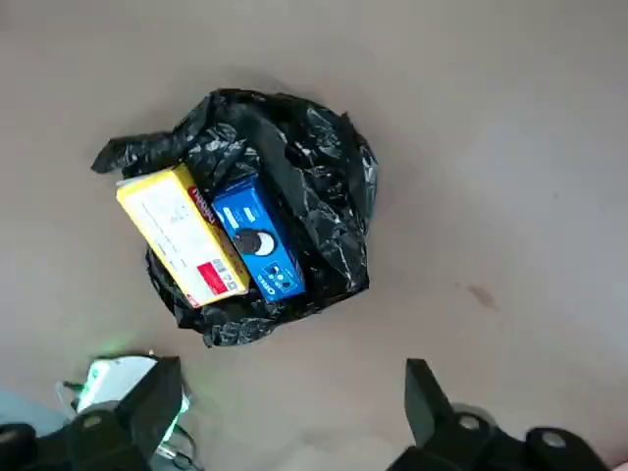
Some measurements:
Q1. Is the black bag located at (314,167) more than 600 millimetres from where the picture was taken? (Y/N)
A1. N

Q2. The spot at (274,392) — depth (mm)?
A2. 733 millimetres

Q3. What's the distance to the spot at (386,112) from the camera position (mm)?
A3. 485 millimetres

